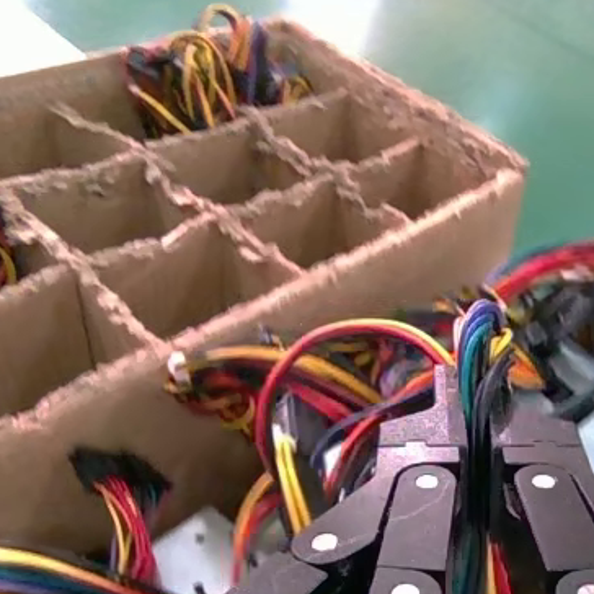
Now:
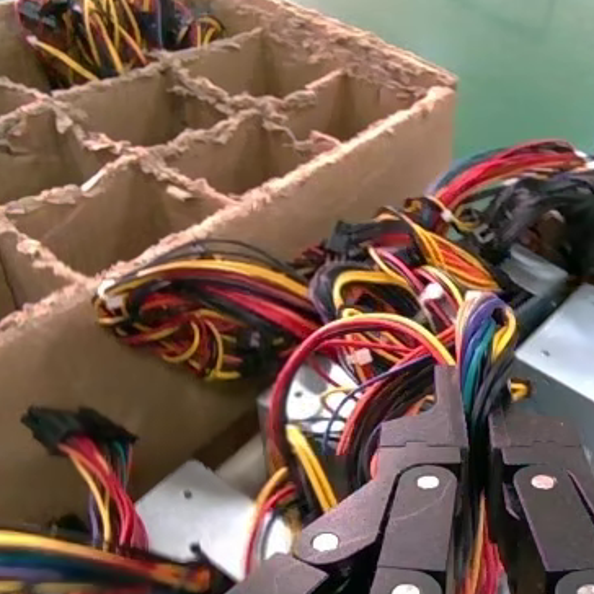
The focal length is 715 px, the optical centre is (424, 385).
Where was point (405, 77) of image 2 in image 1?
[478, 155]
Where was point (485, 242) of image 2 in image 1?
[536, 343]
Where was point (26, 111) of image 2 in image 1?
[120, 161]
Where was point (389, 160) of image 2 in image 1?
[452, 241]
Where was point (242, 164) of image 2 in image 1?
[312, 225]
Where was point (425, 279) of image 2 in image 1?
hidden
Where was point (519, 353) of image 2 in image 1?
hidden
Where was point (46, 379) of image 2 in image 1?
[110, 435]
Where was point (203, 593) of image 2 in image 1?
out of view
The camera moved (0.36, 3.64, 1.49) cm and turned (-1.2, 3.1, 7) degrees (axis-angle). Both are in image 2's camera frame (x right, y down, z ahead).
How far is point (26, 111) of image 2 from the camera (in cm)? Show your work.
Same point in image 1: (120, 161)
Lens distortion: small
Corrected for the turn = (120, 161) rotated by (1.2, -3.1, -7) degrees = (44, 181)
Disparity in y = 181 − 111 = 70 px
Pixels from centre = 181 − 385 = -204 px
Depth = (focal length × move down − pixels from centre × move ahead) / disparity = (715 × 3.64 − (-204) × 1.49) / 70 = (2602.6 − (-303.96)) / 70 = 2906.56 / 70 = 41.5 cm
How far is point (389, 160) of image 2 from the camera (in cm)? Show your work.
Same point in image 1: (452, 241)
Lens distortion: small
Corrected for the turn = (452, 241) rotated by (1.2, -3.1, -7) degrees = (395, 225)
Disparity in y = 225 − 160 = 65 px
Pixels from centre = 225 − 385 = -160 px
Depth = (focal length × move down − pixels from centre × move ahead) / disparity = (715 × 3.64 − (-160) × 1.49) / 65 = (2602.6 − (-238.4)) / 65 = 2841 / 65 = 43.7 cm
